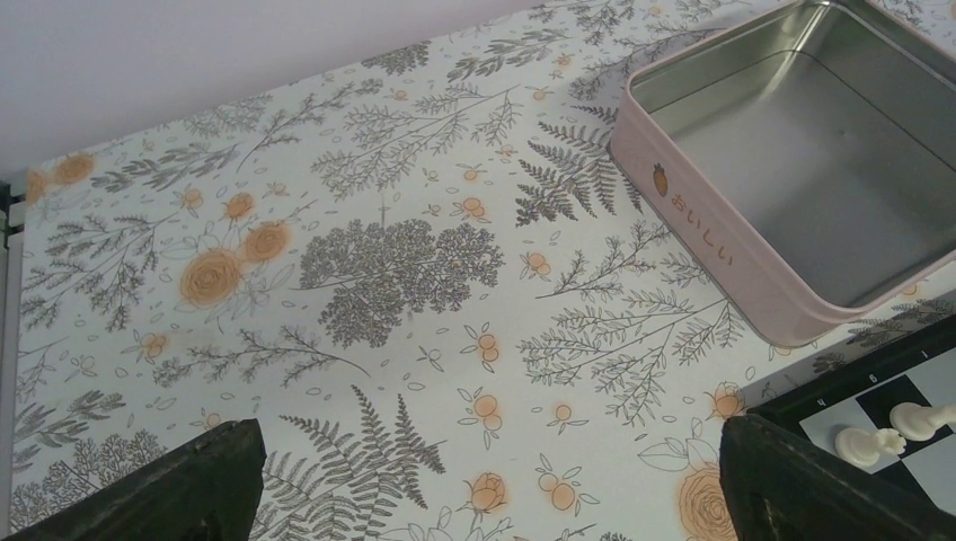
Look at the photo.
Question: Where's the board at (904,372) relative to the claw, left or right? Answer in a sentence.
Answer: To grasp the board at (904,372), the jaws have to slide right.

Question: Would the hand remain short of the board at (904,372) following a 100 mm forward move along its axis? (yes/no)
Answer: Yes.

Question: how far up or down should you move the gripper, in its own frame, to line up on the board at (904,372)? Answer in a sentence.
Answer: For the arm to point straight at the board at (904,372), its up/down shift in the gripper's own frame is 82 mm down.

